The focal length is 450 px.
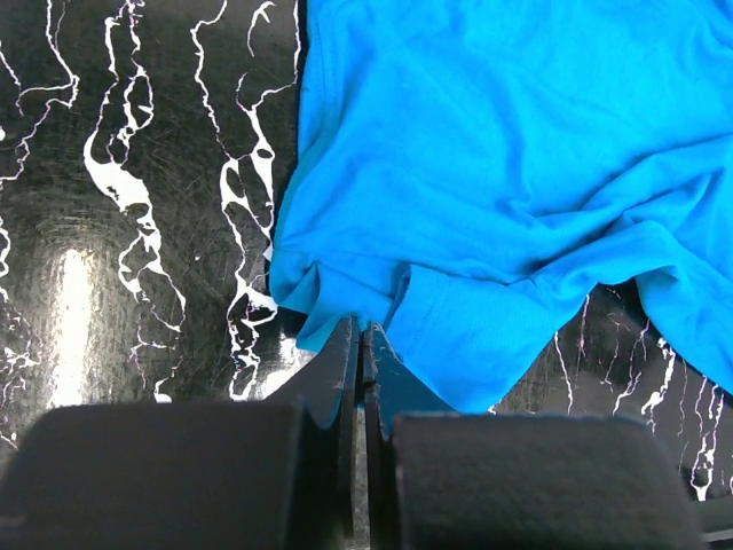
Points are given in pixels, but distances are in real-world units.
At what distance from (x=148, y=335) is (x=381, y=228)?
0.385 ft

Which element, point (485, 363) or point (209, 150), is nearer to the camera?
point (209, 150)

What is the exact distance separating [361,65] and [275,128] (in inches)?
2.04

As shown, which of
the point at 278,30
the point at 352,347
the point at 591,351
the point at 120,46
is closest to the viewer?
the point at 352,347

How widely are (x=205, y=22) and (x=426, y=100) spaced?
110 mm

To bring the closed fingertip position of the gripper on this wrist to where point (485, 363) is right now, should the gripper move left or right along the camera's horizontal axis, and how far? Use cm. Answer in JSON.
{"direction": "right", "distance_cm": 6.3}

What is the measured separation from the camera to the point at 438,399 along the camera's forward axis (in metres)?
0.09

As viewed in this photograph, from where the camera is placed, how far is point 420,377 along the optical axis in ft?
0.32

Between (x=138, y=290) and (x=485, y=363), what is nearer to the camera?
(x=138, y=290)

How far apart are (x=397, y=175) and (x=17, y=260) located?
167 millimetres

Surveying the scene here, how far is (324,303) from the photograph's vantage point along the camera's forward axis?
0.20 meters

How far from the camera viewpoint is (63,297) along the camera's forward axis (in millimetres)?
182

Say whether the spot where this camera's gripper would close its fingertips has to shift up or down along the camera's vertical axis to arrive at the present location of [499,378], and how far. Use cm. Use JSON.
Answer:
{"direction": "down", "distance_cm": 3.4}

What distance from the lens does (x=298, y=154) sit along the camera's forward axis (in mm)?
213

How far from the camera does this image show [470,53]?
9.45 inches

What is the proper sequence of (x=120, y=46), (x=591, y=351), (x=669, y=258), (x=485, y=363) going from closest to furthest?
(x=120, y=46) < (x=485, y=363) < (x=669, y=258) < (x=591, y=351)

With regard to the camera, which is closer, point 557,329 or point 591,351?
point 557,329

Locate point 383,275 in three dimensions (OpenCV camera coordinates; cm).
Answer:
(0.7, -0.2, 22.3)

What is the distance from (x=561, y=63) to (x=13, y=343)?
0.31 metres

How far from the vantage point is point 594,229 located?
0.27 metres

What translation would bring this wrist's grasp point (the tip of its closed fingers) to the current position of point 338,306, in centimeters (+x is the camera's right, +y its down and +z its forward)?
(-1.2, -0.7, 5.6)

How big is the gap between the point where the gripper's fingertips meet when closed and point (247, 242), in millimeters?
88

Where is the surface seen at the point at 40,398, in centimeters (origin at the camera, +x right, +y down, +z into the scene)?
(-13.4, 4.9, 18.1)

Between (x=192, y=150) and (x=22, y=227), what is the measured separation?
7.4 cm

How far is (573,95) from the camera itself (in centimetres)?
26.9

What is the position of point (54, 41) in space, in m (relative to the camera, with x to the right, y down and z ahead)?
(-0.126, -0.096, 0.178)

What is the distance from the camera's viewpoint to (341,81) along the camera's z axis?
0.21m
